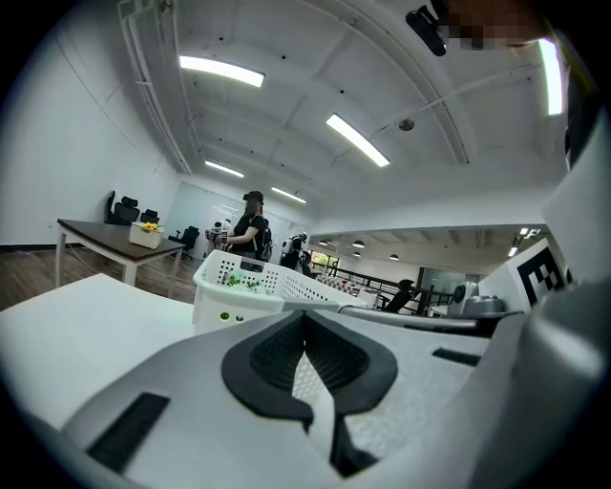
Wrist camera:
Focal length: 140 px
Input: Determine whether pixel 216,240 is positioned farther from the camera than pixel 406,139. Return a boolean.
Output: False
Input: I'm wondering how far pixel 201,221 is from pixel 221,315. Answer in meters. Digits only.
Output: 5.46
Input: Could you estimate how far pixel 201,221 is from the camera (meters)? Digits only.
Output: 4.30
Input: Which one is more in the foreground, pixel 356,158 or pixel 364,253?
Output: pixel 356,158
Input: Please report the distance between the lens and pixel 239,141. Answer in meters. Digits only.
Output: 3.56
